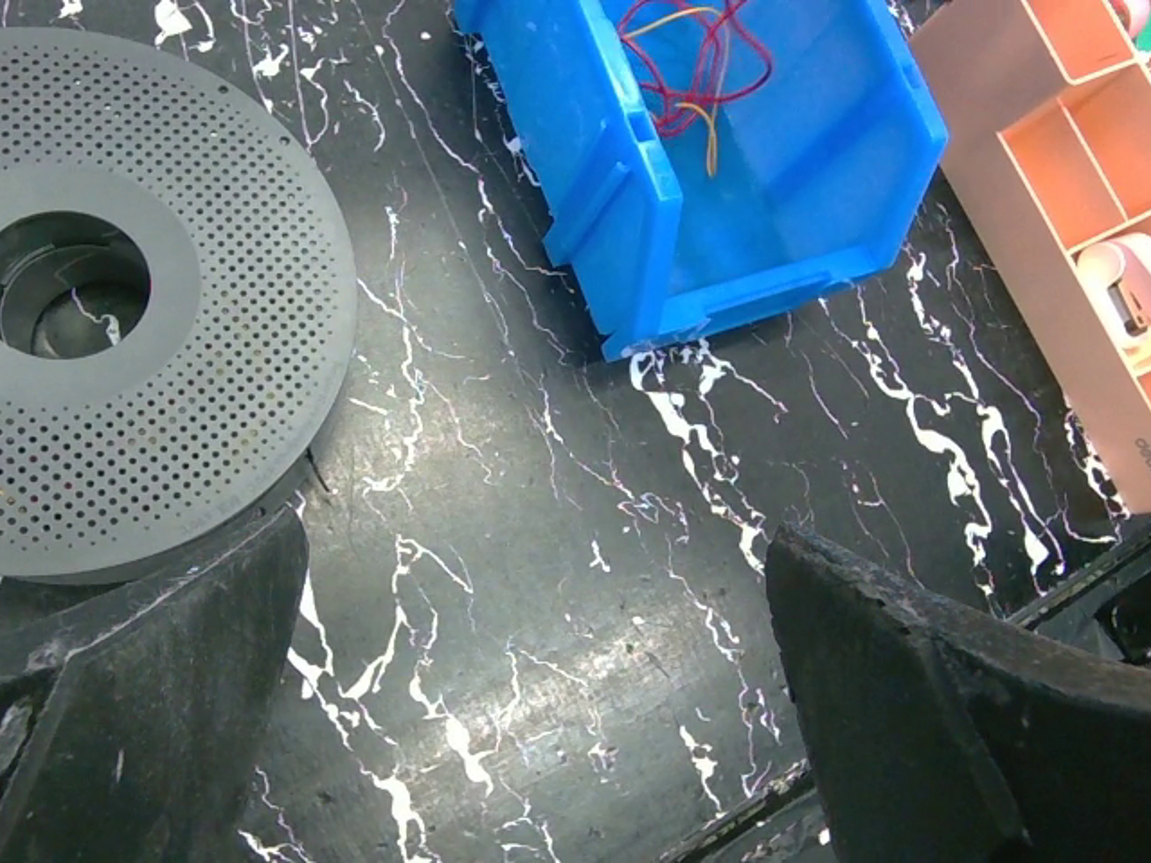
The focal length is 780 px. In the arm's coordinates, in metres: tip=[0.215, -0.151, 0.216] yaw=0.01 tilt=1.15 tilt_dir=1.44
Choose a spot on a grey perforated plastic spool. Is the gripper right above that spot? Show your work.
Grey perforated plastic spool: at (8, 462)
Going straight down, the gripper lands at: (393, 591)
Error right in the picture ~ -0.133 m
Error up in the picture ~ 0.033 m
Picture right, in the arm's axes = (cos(yaw), sin(yaw)) = (cos(0.01), sin(0.01)) = (1.000, 0.010)
Picture up, in the arm's axes = (-sin(yaw), cos(yaw)) = (-0.010, 1.000)
Move = error right * picture right + error up * picture up = -0.133 * (1.000, 0.010) + 0.033 * (-0.010, 1.000) = (-0.133, 0.032) m
Goal = tip + move = (0.215, -0.151) + (-0.133, 0.032) = (0.082, -0.119) m
Length of the move = sqrt((-0.133)**2 + 0.032**2) = 0.137 m
Lined up (within 0.02 m)? 0.137 >= 0.02, so no
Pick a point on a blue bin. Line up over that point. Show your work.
Blue bin: at (700, 252)
Going straight down, the gripper lands at: (393, 591)
Error right in the picture ~ 0.153 m
Error up in the picture ~ 0.181 m
Picture right, in the arm's axes = (cos(yaw), sin(yaw)) = (cos(0.01), sin(0.01)) = (1.000, 0.010)
Picture up, in the arm's axes = (-sin(yaw), cos(yaw)) = (-0.010, 1.000)
Move = error right * picture right + error up * picture up = 0.153 * (1.000, 0.010) + 0.181 * (-0.010, 1.000) = (0.151, 0.183) m
Goal = tip + move = (0.215, -0.151) + (0.151, 0.183) = (0.366, 0.032) m
Length of the move = sqrt(0.151**2 + 0.183**2) = 0.237 m
Lined up to begin with (within 0.02 m)? 0.237 >= 0.02, so no
